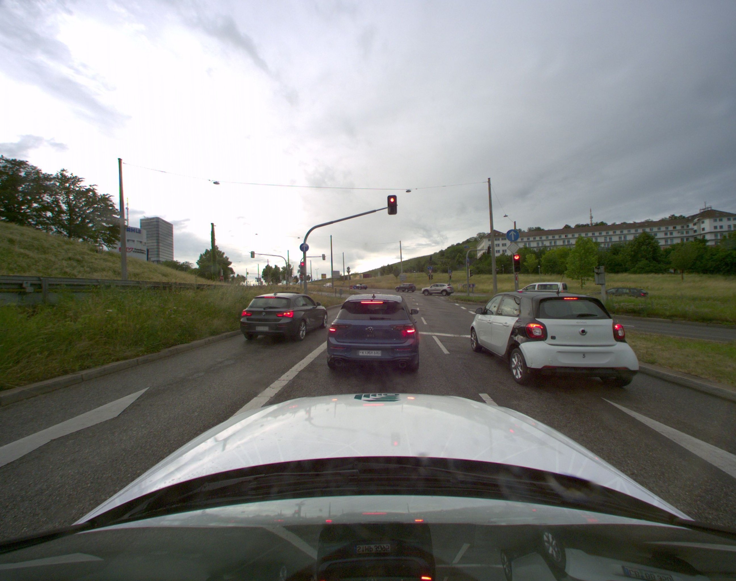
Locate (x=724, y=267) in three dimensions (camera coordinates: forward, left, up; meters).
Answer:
(51.51, -65.72, 4.01)

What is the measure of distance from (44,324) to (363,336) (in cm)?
566

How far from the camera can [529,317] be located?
4483 mm

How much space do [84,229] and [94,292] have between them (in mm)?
42631

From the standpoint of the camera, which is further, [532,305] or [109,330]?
[109,330]

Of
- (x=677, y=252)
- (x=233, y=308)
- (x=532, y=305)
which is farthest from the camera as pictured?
(x=677, y=252)

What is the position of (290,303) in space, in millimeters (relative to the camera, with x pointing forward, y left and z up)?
(7949, 2401, -411)

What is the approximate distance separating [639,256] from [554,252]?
2065 centimetres

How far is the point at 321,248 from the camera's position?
60.4ft

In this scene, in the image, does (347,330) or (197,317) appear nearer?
(347,330)

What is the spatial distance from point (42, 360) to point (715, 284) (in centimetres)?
5803

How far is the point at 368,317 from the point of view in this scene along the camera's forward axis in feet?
15.7

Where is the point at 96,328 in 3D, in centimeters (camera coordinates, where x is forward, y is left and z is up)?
(569, 572, -82)

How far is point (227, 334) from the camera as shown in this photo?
861 cm

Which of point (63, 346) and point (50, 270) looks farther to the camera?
point (50, 270)

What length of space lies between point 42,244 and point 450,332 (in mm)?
36637

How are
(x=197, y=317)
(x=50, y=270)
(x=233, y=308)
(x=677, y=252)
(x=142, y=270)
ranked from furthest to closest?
(x=677, y=252), (x=142, y=270), (x=50, y=270), (x=233, y=308), (x=197, y=317)

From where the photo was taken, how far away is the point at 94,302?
6640 mm

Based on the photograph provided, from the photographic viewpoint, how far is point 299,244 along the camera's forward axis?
1806cm

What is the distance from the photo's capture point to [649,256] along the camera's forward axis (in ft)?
229

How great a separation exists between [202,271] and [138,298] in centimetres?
4749

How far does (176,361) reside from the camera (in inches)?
234

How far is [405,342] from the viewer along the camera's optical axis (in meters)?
4.76
